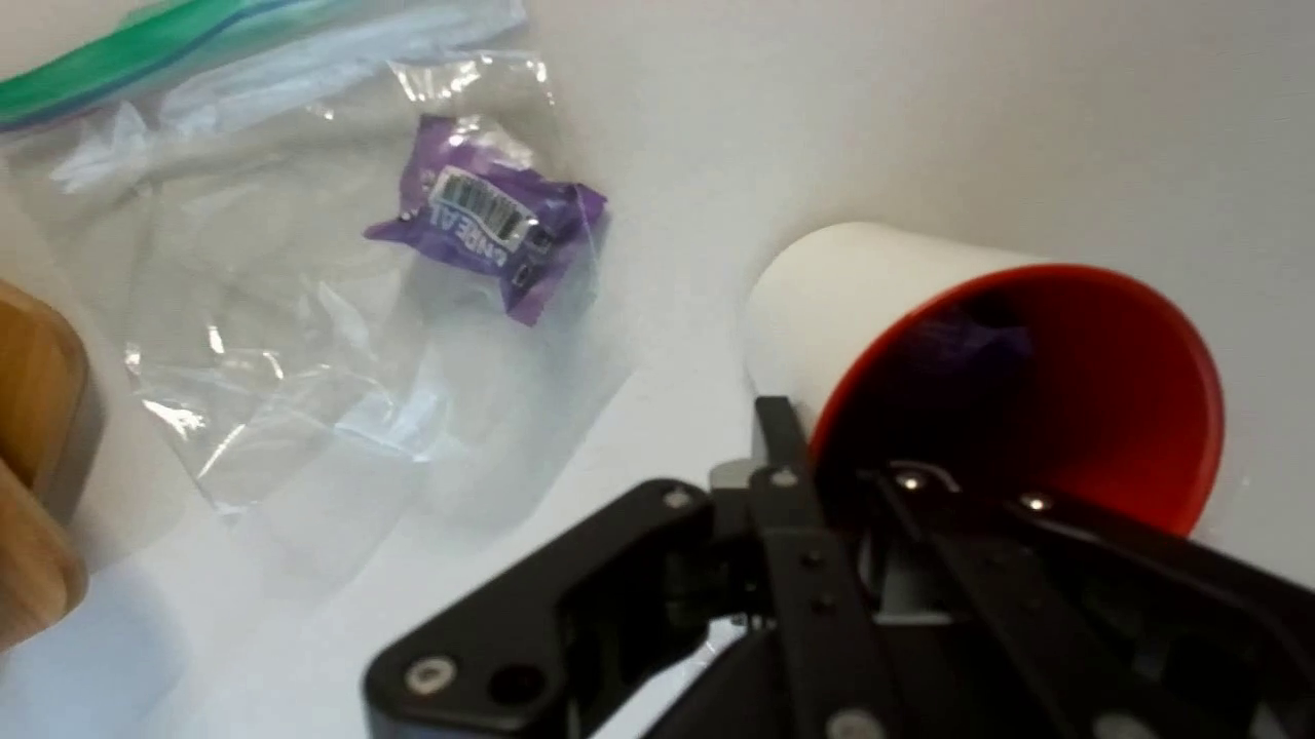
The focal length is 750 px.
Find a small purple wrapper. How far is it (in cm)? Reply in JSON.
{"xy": [499, 222], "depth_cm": 23.2}
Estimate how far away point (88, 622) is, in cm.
30.1
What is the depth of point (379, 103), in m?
0.230
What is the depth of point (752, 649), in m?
0.091
